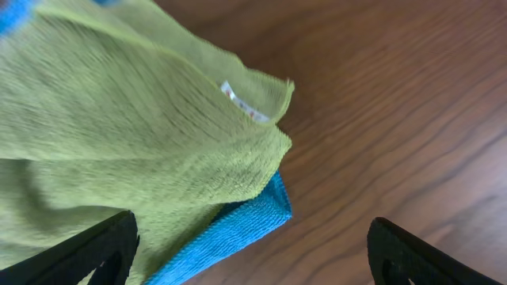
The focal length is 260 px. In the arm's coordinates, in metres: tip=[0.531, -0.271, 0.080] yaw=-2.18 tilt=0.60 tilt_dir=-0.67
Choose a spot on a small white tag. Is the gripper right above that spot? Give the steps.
Small white tag: pixel (256, 115)
Spot straight below the gripper: (247, 214)
Offset right in the image ≈ 0.004 m
Offset up in the image ≈ 0.060 m
Image right, in the arm's axes = (cos(yaw), sin(yaw)) = (cos(-2.18), sin(-2.18)) = (-0.572, -0.820)
Image up, in the arm's axes = (-sin(yaw), cos(yaw)) = (0.820, -0.572)
Move = offset right × image right + offset up × image up = 0.004 × (-0.572, -0.820) + 0.060 × (0.820, -0.572) = (0.047, -0.038) m
Goal = tip + move = (0.531, -0.271) + (0.047, -0.038) = (0.578, -0.309) m
Distance to move = √(0.047² + (-0.038)²) = 0.060 m
Lined up (within 0.02 m)? 0.060 ≥ 0.02, so no
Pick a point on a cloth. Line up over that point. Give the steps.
Cloth: pixel (127, 135)
Spot straight below the gripper: (247, 214)
Offset right in the image ≈ -0.067 m
Offset up in the image ≈ 0.046 m
Image right, in the arm's axes = (cos(yaw), sin(yaw)) = (cos(-2.18), sin(-2.18)) = (-0.572, -0.820)
Image up, in the arm's axes = (-sin(yaw), cos(yaw)) = (0.820, -0.572)
Move = offset right × image right + offset up × image up = -0.067 × (-0.572, -0.820) + 0.046 × (0.820, -0.572) = (0.076, 0.029) m
Goal = tip + move = (0.531, -0.271) + (0.076, 0.029) = (0.607, -0.242) m
Distance to move = √(0.076² + 0.029²) = 0.081 m
Lined up to begin with (within 0.02 m)? 0.081 ≥ 0.02, so no
